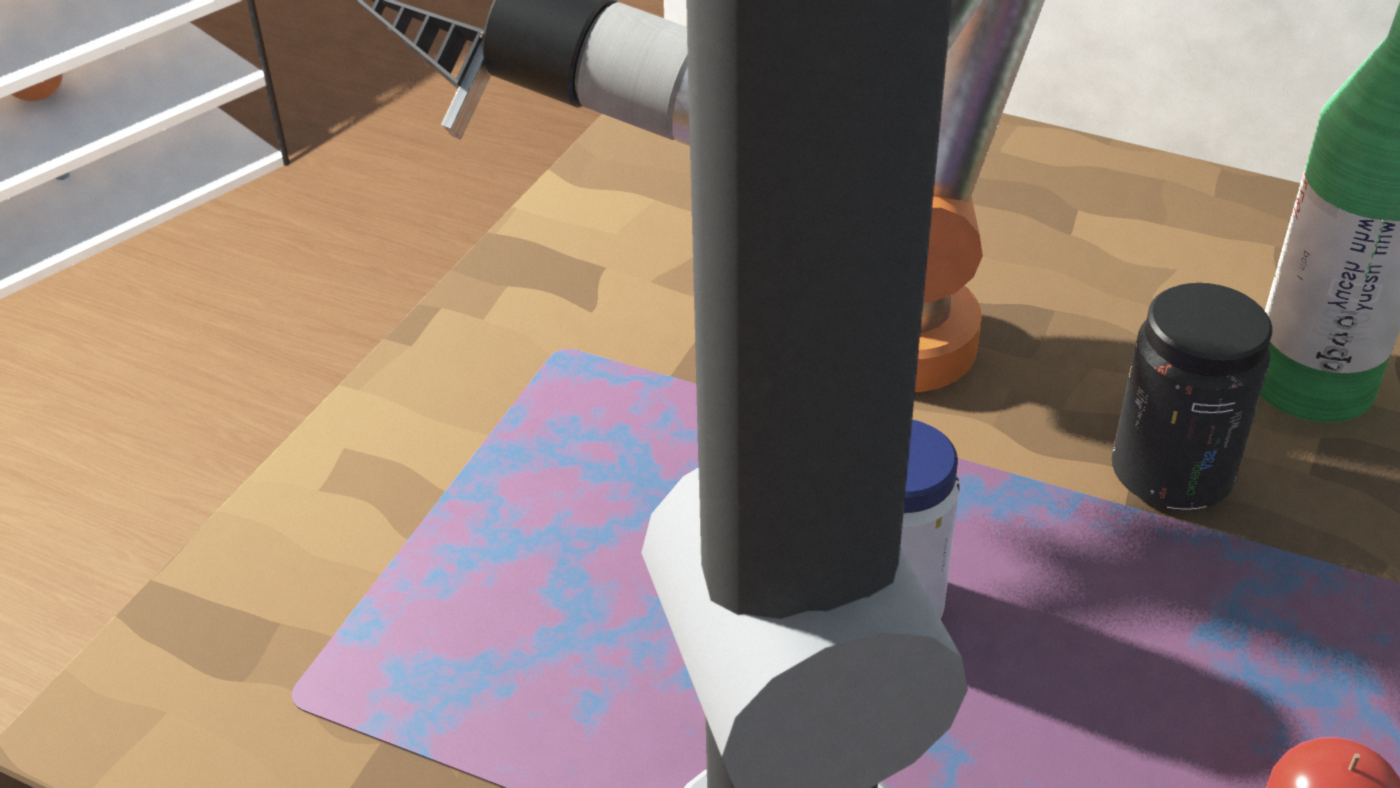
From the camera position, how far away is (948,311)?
39.71 inches

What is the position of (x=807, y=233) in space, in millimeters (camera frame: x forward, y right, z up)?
(456, 30, 45)

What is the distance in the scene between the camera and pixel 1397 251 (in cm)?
90.2

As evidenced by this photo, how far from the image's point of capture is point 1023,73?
1.220 metres

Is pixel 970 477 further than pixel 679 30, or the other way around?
pixel 970 477

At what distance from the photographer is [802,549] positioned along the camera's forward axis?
54.3 cm

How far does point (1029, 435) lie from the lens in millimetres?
984

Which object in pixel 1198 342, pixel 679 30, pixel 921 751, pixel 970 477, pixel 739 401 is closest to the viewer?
pixel 739 401

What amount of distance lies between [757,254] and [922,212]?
50 millimetres

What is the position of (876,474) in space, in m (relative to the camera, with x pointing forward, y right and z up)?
(0.529, 0.057, -0.026)

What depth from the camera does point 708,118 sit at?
17.75 inches

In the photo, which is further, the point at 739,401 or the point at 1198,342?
the point at 1198,342

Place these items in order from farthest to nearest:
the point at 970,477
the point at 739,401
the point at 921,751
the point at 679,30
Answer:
the point at 970,477 > the point at 679,30 > the point at 921,751 > the point at 739,401

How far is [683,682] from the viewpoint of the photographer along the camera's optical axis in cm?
84.8

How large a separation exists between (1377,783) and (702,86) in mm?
489

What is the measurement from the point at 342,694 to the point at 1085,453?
1.475 ft

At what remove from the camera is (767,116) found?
0.434 meters

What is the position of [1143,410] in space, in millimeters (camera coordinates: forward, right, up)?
(901, 245, -9)

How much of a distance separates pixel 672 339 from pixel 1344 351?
407 mm

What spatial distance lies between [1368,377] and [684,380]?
410mm

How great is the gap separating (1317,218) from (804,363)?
1.755 ft

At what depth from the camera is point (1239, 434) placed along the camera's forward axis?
89.7 centimetres
